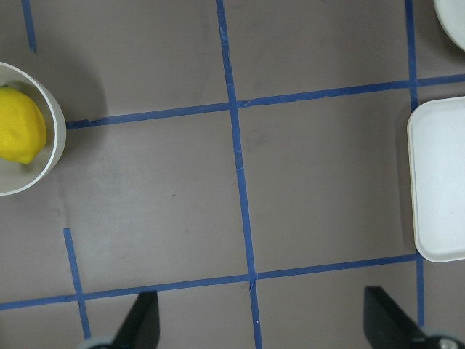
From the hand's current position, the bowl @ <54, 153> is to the left.
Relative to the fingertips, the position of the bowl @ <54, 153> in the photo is higher.
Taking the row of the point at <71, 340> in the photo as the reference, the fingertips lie above it.
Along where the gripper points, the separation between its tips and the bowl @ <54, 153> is 22.5 centimeters.
